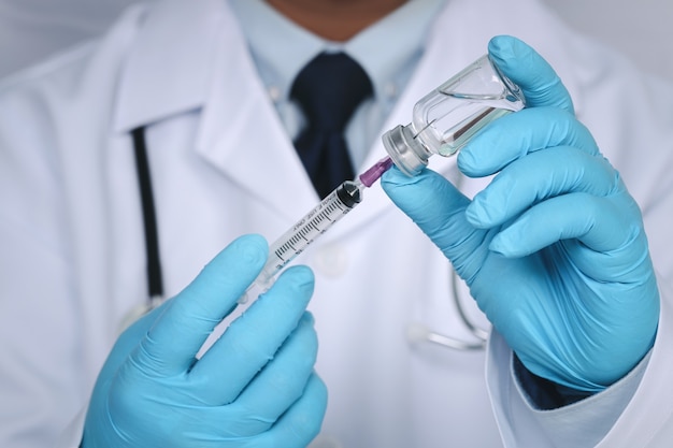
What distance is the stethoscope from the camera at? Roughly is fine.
about 24in
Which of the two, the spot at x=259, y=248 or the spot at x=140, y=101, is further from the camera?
the spot at x=140, y=101
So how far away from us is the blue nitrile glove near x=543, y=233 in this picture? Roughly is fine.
about 19in
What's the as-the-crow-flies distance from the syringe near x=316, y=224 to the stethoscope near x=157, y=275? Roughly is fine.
about 5in
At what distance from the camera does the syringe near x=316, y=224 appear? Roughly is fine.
about 20in
